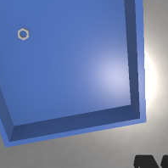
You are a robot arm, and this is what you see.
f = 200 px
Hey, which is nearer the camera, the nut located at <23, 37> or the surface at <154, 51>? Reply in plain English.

The nearer one is the nut located at <23, 37>.

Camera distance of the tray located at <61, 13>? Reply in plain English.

17.7 centimetres.

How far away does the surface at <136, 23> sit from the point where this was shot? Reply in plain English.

It's about 16.5 centimetres away.

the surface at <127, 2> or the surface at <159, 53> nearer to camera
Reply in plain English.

The surface at <127, 2> is the nearer one.

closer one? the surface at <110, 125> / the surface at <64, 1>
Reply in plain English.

The surface at <64, 1>, I think.

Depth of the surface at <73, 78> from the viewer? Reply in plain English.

20.7 centimetres.

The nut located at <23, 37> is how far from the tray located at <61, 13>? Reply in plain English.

About 4.2 centimetres, straight-line.

